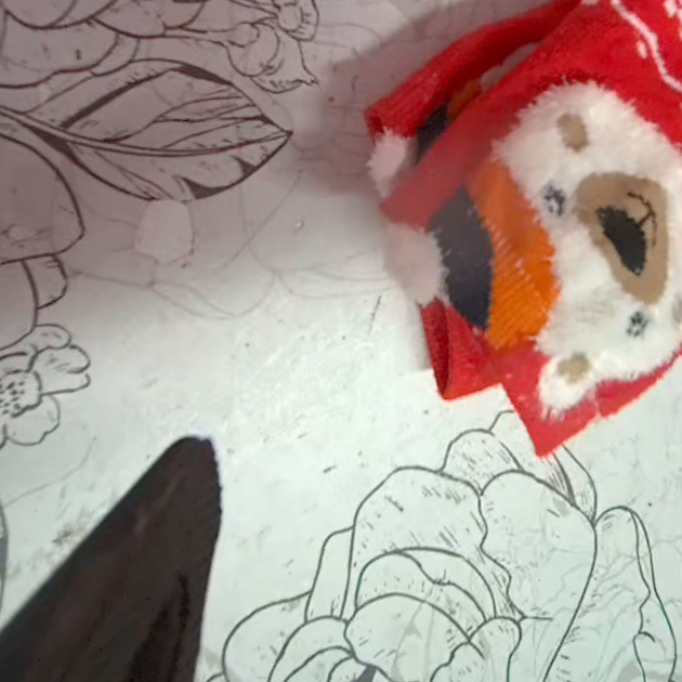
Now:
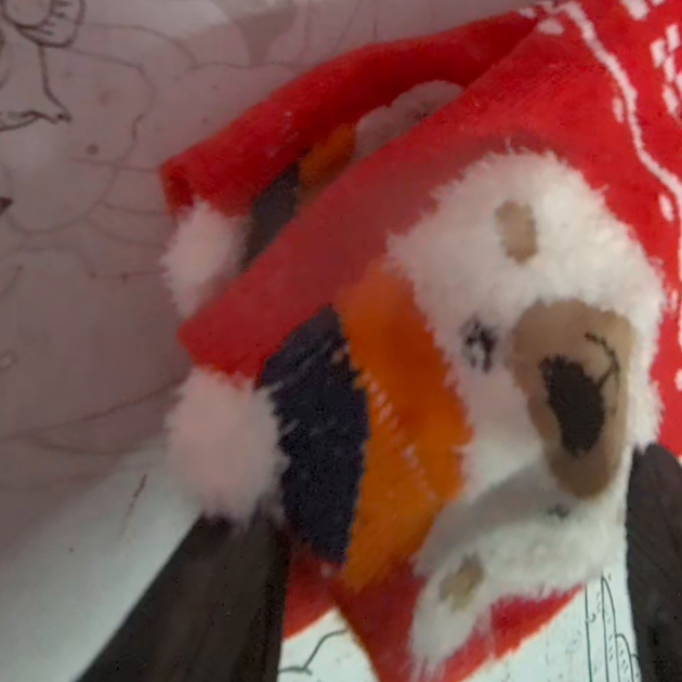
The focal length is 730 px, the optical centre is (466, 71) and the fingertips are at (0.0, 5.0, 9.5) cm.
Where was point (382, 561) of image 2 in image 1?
[512, 334]
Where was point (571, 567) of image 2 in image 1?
[649, 357]
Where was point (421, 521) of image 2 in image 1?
[534, 311]
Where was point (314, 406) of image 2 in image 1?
[459, 240]
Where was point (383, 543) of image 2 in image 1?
[511, 322]
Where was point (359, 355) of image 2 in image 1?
[482, 210]
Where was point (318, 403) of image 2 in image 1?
[461, 238]
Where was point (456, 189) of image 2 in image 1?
[531, 110]
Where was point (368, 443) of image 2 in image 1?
[494, 260]
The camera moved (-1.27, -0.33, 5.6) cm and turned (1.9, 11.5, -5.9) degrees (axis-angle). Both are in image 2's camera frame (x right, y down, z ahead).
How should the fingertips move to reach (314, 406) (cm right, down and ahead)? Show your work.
Match in image 1: (459, 240)
Lens distortion: small
With the camera's turn undone = (459, 240) rotated by (-1.9, -11.5, 5.9) degrees = (290, 261)
Shift in y = 261 − 406 = -145 px
Pixels from centre = 261 − 71 = 190 px
Depth = (focal length × move down − pixels from centre × move ahead) ÷ shift = (730 × (-0.33) − 190 × 5.6) ÷ (-145) = (-240.9 − 1064) ÷ (-145) = -1304.9 ÷ (-145) = 9.0 cm
Right of the camera ≈ -1.9 cm
Down from the camera ≈ 3.9 cm
From the fingertips = (right, down, depth) − fingertips = (-1.9, 3.9, 9.0) − (0.0, 5.0, 9.5) = (-1.9, -1.1, -0.5) cm
If I closed now, would that point be between the fingertips? maybe
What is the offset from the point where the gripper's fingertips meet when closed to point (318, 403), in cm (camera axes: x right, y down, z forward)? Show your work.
Match in image 1: (461, 238)
Lens distortion: small
With the camera's turn undone = (461, 238) rotated by (-1.9, -11.5, 5.9) degrees = (293, 259)
Shift in y = 259 − 403 = -144 px
Pixels from centre = 259 − 71 = 188 px
Depth = (focal length × move down − pixels from centre × move ahead) ÷ shift = (730 × (-0.33) − 188 × 5.6) ÷ (-144) = (-240.9 − 1052.8) ÷ (-144) = -1293.7 ÷ (-144) = 9.0 cm
Right of the camera ≈ -1.8 cm
Down from the camera ≈ 3.8 cm
From the fingertips = (right, down, depth) − fingertips = (-1.8, 3.8, 9.0) − (0.0, 5.0, 9.5) = (-1.8, -1.2, -0.5) cm
If I closed now, would that point be between the fingertips? maybe
